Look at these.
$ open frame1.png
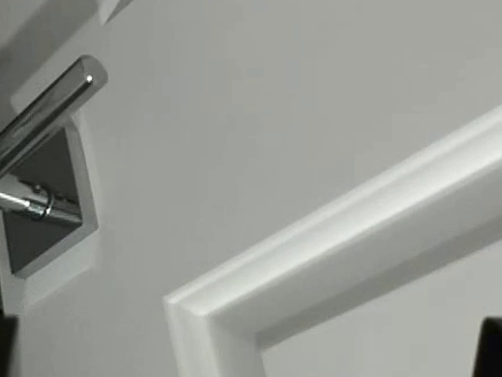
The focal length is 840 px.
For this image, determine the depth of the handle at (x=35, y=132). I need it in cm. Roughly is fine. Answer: 42 cm from the camera.
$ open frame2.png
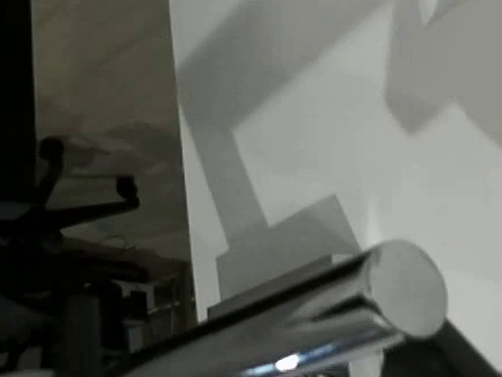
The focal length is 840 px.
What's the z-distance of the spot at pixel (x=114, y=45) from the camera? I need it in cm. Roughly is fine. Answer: Maybe 238 cm.
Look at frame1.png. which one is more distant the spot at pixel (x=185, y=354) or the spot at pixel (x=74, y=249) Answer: I think the spot at pixel (x=74, y=249).
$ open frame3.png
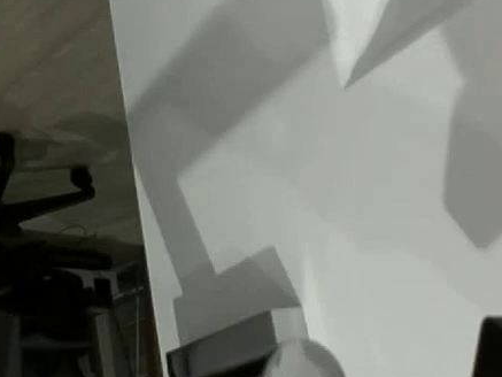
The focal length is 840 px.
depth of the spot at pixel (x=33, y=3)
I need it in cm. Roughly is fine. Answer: The camera is 216 cm from the spot at pixel (x=33, y=3).
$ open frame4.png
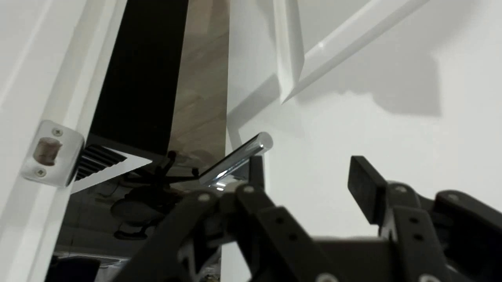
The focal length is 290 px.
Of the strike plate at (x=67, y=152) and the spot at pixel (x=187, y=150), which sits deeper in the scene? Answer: The spot at pixel (x=187, y=150) is the more distant one.
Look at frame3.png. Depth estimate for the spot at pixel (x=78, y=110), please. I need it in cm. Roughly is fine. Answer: Roughly 280 cm from the viewpoint.
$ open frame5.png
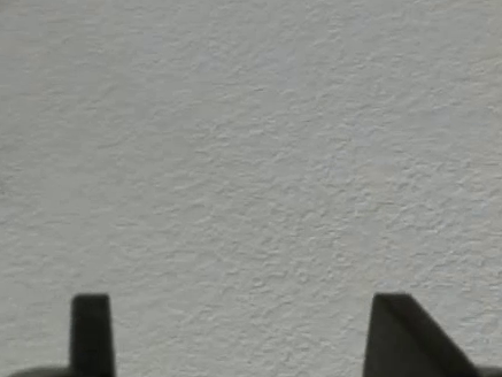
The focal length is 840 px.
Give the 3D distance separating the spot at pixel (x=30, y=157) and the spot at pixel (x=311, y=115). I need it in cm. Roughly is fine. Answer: It comes to 13 cm.
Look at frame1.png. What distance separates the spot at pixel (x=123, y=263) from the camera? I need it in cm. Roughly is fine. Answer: 44 cm or so.
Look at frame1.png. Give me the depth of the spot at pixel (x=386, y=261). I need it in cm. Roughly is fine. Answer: 36 cm.
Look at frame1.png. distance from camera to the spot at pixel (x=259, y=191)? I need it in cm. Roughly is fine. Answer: Maybe 40 cm.
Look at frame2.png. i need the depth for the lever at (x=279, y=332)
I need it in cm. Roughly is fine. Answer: 18 cm or so.
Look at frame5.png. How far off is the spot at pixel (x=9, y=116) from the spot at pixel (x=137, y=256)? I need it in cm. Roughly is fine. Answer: It comes to 10 cm.
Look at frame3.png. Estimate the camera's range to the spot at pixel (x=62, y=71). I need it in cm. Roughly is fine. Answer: Depth: 252 cm.
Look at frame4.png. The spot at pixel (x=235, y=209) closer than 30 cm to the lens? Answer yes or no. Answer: yes
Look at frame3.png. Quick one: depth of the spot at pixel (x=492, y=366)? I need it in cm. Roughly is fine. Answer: Roughly 16 cm.
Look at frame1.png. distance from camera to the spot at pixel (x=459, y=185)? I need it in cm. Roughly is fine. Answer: I'd say 34 cm.
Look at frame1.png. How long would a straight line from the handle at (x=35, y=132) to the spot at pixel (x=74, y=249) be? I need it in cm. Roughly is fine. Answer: 8 cm
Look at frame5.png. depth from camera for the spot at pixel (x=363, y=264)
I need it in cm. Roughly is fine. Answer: It's roughly 37 cm from the lens.
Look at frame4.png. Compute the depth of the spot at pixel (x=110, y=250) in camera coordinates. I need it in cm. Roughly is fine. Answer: Maybe 328 cm.
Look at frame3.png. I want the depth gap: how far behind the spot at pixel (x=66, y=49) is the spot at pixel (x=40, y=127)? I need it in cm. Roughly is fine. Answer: 46 cm behind.
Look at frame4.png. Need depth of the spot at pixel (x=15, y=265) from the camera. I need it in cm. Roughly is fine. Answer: 22 cm.
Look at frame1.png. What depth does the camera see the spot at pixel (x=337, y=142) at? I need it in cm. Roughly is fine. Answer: About 38 cm.
